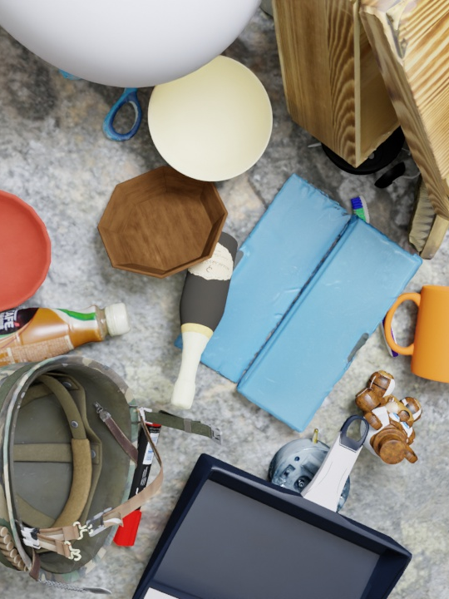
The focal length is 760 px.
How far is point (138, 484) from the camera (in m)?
0.818
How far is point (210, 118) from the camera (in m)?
0.723
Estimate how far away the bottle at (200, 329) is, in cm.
75.9
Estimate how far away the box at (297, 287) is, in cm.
82.1
